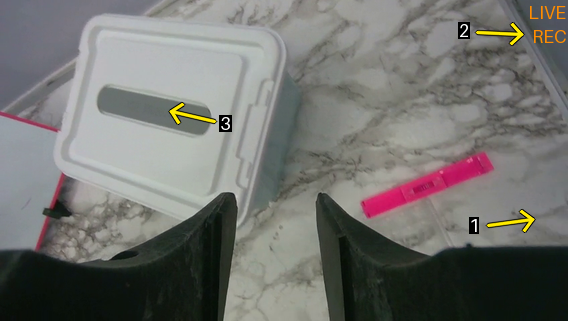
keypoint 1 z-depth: 0.331 m
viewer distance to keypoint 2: 0.349 m
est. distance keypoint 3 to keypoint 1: 0.428 m
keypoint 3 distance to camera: 0.318 m
